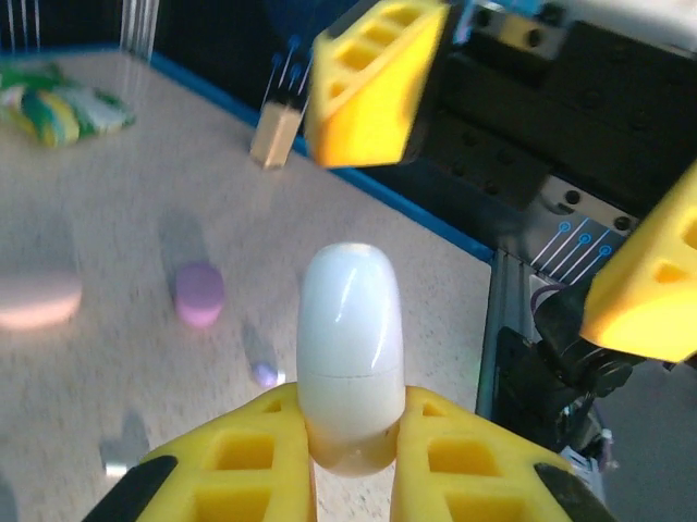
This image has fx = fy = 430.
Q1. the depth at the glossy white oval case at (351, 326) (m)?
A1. The glossy white oval case at (351, 326) sits about 0.072 m away.

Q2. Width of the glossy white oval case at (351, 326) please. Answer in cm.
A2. Best guess: 1.9 cm.

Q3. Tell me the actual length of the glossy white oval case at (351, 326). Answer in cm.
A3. 4.3 cm, roughly.

